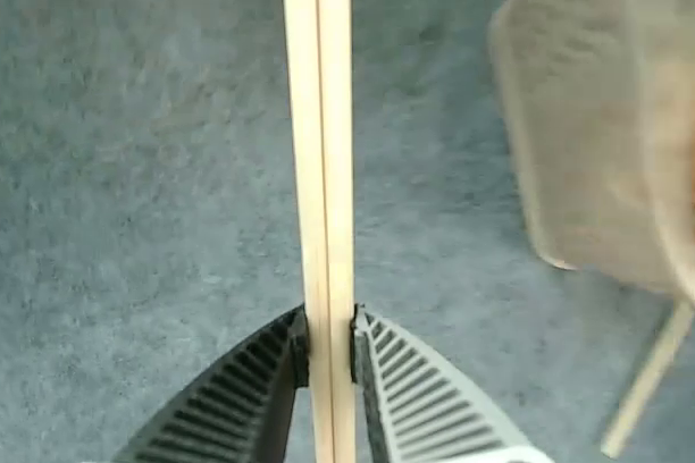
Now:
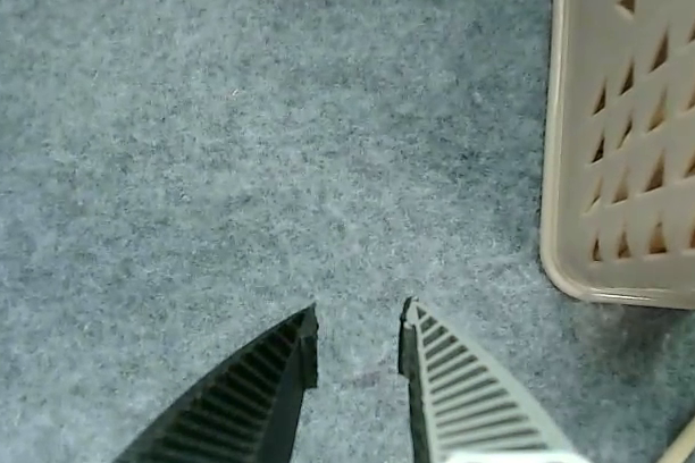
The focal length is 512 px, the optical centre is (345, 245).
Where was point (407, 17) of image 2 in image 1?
[398, 111]
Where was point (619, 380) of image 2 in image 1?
[611, 315]
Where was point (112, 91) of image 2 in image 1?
[229, 224]
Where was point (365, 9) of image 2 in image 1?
[370, 117]
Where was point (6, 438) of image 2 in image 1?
hidden
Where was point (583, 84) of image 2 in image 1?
[529, 135]
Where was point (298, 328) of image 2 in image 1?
on the gripper
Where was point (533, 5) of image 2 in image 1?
[484, 72]
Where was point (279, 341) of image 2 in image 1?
on the gripper
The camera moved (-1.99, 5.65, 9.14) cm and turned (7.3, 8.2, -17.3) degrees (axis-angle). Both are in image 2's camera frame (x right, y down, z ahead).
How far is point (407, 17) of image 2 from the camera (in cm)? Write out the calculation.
Same point in image 1: (398, 111)
Lens distortion: small
With the camera's turn undone = (398, 111) rotated by (-7.3, -8.2, 17.3) degrees = (352, 189)
Parallax in y = 189 - 17 = 172 px
Pixels from centre = 189 - 245 = -56 px
Depth = (focal length * move down - pixels from centre * move ahead) / parallax = (512 * 5.65 - (-56) * 9.14) / 172 = (2892.8 - (-511.84)) / 172 = 3404.64 / 172 = 19.8 cm
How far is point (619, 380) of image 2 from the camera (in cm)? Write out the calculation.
Same point in image 1: (611, 315)
Lens distortion: small
With the camera's turn undone = (611, 315) rotated by (-7.3, -8.2, 17.3) degrees = (491, 440)
Parallax in x = 491 - 619 = -128 px
Pixels from centre = 491 - 345 = 146 px
Depth = (focal length * move right - pixels from centre * move ahead) / parallax = (512 * (-1.99) - 146 * 9.14) / (-128) = (-1018.88 - 1334.44) / (-128) = -2353.32 / (-128) = 18.4 cm
